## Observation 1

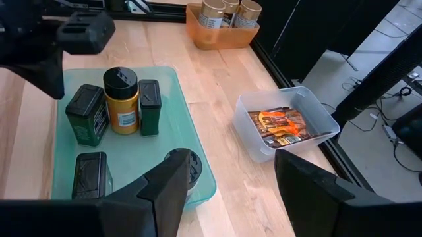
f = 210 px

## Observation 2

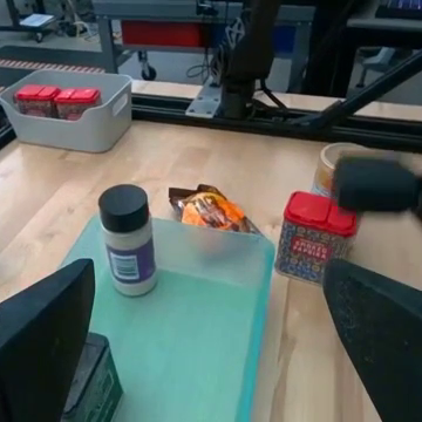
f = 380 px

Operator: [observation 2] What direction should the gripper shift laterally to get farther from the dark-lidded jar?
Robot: right
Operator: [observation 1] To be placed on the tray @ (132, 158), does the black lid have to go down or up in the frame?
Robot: down
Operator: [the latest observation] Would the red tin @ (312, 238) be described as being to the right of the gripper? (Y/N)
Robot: Y
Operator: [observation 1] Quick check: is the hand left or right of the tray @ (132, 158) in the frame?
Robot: right
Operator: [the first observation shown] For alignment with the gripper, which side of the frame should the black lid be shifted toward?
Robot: right
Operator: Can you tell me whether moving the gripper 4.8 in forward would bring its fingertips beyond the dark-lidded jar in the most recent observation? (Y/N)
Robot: N
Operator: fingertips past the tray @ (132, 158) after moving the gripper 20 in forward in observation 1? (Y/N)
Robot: Y
